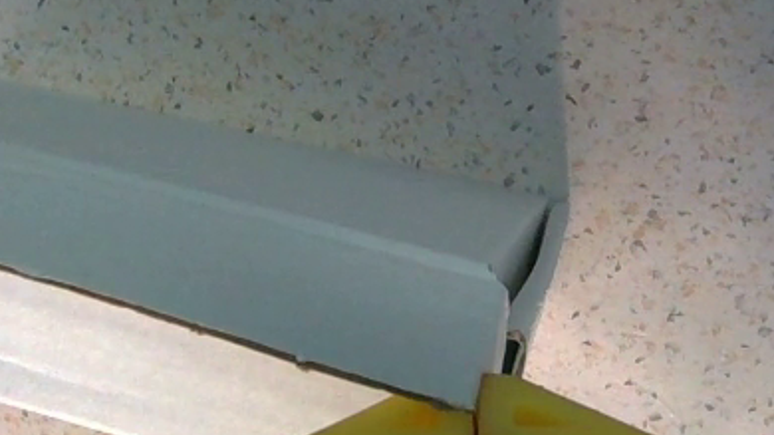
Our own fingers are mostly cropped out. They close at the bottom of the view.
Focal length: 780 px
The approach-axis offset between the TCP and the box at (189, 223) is 0.027 m.
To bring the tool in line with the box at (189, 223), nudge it left.
